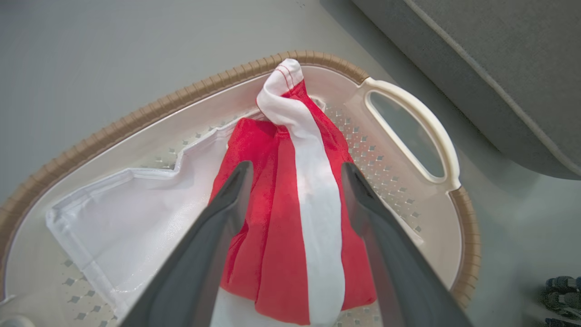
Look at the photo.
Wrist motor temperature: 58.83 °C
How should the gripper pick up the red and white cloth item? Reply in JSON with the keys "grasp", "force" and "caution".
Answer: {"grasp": "pinch a raised fold of the fabric between the two fingers", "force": "gentle but firm enough that the cloth does not slip", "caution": "lift straight up and avoid catching the container beneath it"}
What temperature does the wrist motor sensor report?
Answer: 58.83 °C
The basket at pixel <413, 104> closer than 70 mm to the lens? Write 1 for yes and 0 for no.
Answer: 0
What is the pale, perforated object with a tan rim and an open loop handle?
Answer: A plastic basket
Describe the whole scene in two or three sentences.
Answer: A pale plastic basket with a tan rim sits on a grey surface, holding a red and white fabric item and a piece of whitish material. Two dark gripper fingers reach in from the bottom of the view. A grey object with a light seam line is in the upper right corner.
